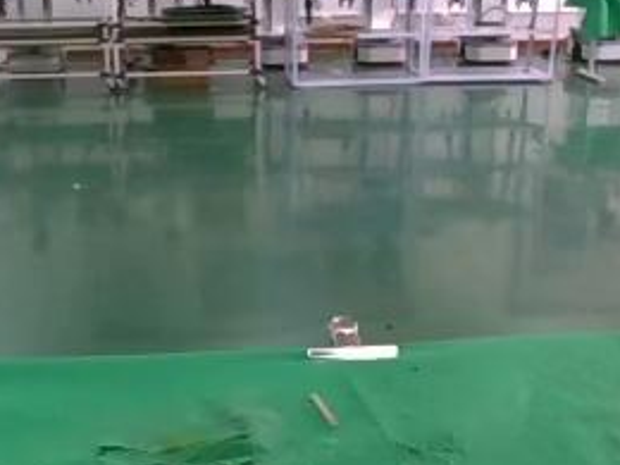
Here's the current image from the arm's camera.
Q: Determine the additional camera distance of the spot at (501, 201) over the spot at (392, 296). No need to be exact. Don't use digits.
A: eighty-three centimetres
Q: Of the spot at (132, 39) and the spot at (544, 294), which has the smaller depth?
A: the spot at (544, 294)
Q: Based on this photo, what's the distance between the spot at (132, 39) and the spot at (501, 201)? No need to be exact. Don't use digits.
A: two hundred forty-four centimetres
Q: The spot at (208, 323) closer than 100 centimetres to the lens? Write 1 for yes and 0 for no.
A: 0
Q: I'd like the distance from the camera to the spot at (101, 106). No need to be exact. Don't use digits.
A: four hundred ninety-four centimetres
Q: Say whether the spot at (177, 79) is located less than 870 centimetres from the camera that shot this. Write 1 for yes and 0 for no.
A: 1
